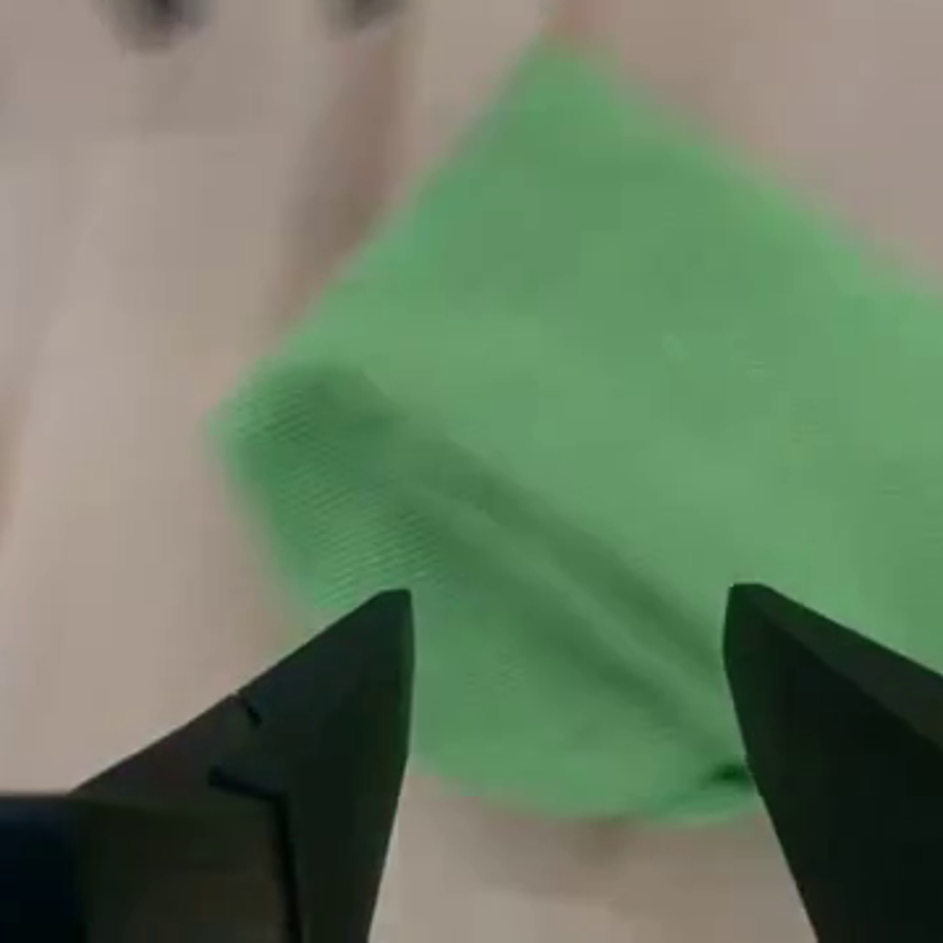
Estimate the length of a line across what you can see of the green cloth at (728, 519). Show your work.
True size ≈ 14.1 cm
Endpoints: (523, 804), (905, 275)
Apparent size = √((905 - 523)² + (804 - 275)²) = 653 px
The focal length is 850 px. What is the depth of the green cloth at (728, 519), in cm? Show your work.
Distance from the camera = focal length × true size / apparent size = 850 × 14.1 / 653 = 18.4 cm
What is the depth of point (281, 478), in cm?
19.0
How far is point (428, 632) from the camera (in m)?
0.181
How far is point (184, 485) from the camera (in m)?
0.214
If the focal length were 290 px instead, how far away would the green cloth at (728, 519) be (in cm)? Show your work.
Distance from the camera = focal length × true size / apparent size = 290 × 14.1 / 653 = 6.3 cm
